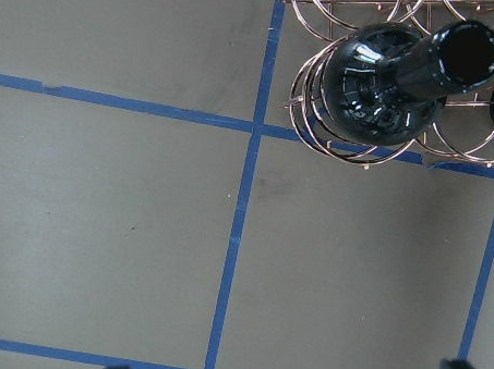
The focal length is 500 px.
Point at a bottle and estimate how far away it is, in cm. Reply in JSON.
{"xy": [390, 75], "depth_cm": 25.7}
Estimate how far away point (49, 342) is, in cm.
46.5
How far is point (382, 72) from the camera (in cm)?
26.5
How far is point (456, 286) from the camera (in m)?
0.47
